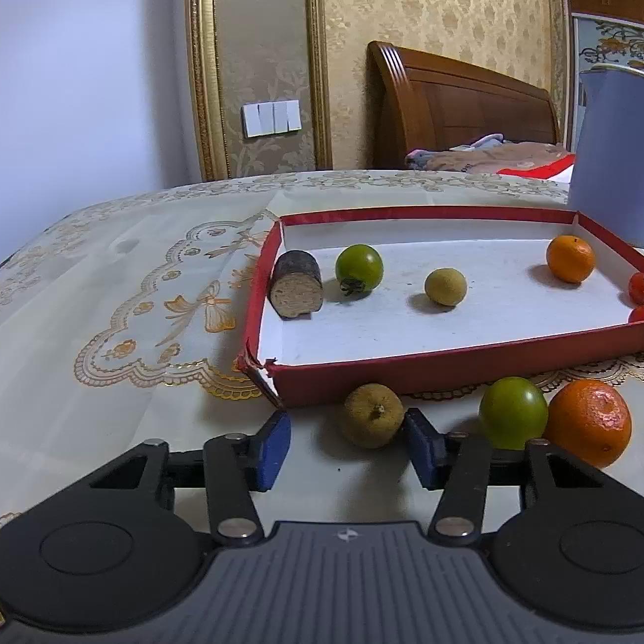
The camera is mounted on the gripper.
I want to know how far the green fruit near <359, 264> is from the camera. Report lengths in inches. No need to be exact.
10 inches
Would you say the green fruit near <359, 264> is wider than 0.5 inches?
Yes
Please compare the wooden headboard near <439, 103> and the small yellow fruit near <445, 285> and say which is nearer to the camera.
The small yellow fruit
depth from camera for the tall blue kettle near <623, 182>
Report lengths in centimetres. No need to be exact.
33 centimetres
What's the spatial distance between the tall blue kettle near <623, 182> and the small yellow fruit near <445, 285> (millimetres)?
330 millimetres
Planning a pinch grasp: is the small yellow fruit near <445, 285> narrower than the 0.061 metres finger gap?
Yes
